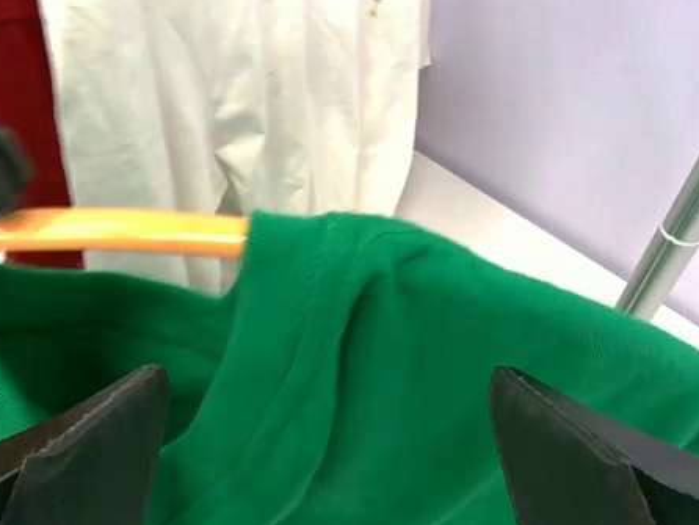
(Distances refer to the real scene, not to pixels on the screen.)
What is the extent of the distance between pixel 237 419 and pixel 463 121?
60.7 cm

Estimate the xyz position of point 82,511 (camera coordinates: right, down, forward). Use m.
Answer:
(-0.044, 0.041, 0.097)

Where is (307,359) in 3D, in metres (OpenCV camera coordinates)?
(-0.010, 0.022, 0.140)

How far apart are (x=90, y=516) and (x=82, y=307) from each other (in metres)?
0.086

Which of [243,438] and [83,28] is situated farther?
[83,28]

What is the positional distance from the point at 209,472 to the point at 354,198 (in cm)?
43.1

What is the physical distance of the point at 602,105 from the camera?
0.575 meters

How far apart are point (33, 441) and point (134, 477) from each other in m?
0.033

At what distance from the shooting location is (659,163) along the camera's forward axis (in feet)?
1.858

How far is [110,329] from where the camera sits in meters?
0.180

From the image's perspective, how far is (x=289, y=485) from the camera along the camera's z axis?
0.514 ft

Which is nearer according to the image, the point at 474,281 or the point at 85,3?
the point at 474,281

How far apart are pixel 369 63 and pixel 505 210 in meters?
0.262

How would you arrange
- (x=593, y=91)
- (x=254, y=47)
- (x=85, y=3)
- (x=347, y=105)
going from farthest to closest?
1. (x=593, y=91)
2. (x=347, y=105)
3. (x=254, y=47)
4. (x=85, y=3)

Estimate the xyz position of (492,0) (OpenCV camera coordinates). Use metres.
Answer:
(0.135, -0.246, 0.595)

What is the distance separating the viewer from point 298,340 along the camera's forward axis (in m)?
0.139

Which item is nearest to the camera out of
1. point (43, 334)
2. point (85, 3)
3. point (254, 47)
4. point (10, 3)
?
point (43, 334)

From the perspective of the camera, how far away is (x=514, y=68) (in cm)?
61.9

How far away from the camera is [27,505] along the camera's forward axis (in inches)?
3.16

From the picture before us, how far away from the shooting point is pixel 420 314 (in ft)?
0.472

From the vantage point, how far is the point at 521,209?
71.3cm

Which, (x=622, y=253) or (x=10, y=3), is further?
(x=622, y=253)

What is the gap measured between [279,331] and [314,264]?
0.060 feet
